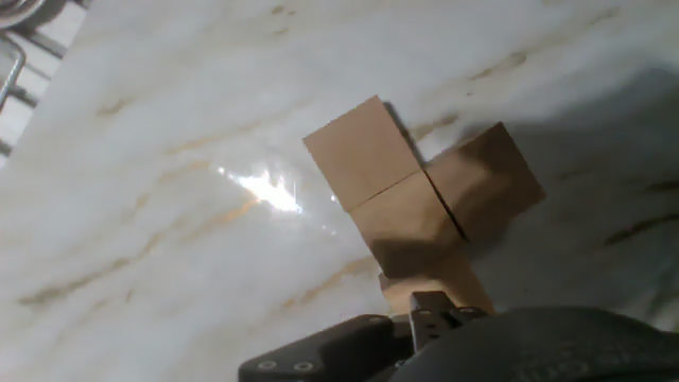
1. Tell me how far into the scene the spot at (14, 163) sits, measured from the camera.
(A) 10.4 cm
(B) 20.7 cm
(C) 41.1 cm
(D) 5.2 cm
C
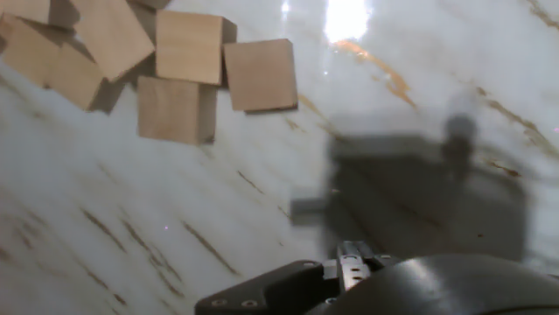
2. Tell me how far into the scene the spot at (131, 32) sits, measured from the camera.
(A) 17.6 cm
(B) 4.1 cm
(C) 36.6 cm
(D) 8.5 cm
C
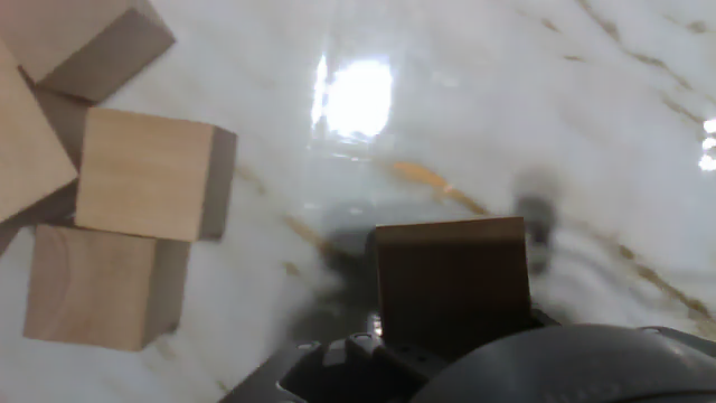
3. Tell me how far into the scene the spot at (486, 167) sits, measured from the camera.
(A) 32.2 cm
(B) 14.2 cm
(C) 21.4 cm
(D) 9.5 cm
A
